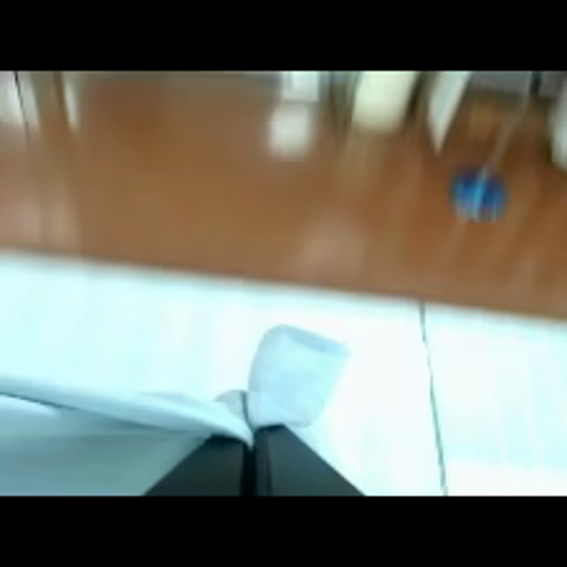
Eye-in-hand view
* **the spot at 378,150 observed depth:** 102.2cm.
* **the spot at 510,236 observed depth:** 91.5cm.
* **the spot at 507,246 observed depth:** 90.0cm.
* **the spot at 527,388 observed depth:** 76.7cm.
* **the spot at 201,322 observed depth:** 78.5cm.
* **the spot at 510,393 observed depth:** 75.9cm.
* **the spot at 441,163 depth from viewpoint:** 101.6cm.
